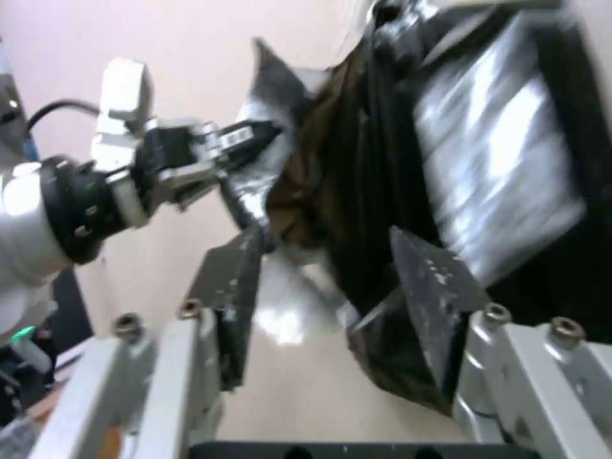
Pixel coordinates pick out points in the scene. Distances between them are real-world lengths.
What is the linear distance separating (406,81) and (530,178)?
13.2 cm

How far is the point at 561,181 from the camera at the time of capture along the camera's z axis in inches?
10.58

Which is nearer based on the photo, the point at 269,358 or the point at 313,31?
the point at 313,31

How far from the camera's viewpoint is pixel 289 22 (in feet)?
1.48

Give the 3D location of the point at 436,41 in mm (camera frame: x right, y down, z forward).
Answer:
(122, -137, 296)

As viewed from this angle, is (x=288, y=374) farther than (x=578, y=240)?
Yes

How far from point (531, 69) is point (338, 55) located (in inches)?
8.70

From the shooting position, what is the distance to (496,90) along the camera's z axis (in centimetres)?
27.7

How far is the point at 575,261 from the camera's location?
28.0 centimetres

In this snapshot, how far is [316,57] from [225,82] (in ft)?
0.69

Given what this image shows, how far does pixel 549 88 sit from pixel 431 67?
0.321 feet

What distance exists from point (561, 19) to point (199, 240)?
2.320ft

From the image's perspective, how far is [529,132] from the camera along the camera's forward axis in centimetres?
27.0

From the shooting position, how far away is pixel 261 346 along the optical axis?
71.4cm

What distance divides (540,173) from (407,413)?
35.8 cm

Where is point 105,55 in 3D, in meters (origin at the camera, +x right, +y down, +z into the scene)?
(-0.567, -0.368, 0.856)

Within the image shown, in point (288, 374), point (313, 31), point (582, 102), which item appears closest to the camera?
point (582, 102)

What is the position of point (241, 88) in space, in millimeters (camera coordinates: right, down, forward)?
(-116, -187, 539)

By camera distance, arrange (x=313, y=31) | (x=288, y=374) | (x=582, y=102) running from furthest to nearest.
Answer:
(x=288, y=374) > (x=313, y=31) > (x=582, y=102)

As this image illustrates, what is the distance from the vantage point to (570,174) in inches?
10.44

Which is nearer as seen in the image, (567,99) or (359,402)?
(567,99)

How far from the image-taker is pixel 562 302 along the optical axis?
0.29 meters

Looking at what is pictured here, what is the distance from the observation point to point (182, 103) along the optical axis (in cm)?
66.7
